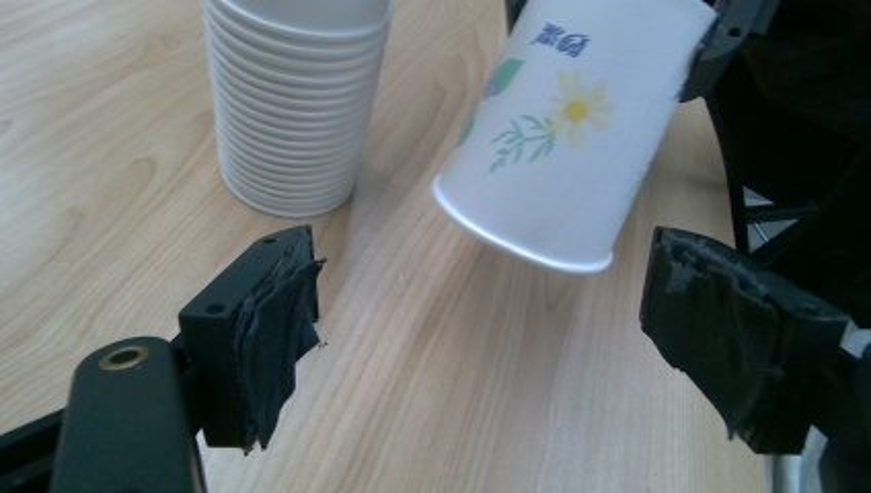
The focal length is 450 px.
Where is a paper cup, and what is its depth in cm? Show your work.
Position in the image: (537, 185)
Edges: (491, 78), (655, 147)
Apparent span = sqrt((655 - 491)^2 + (147 - 78)^2) = 178 px
Real span ≈ 5.5 cm
Distance = focal length * real span / apparent span = 450 * 5.5 / 178 = 13.9 cm
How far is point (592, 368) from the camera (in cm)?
22.6
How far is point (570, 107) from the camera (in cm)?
12.8
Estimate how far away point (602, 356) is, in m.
0.233
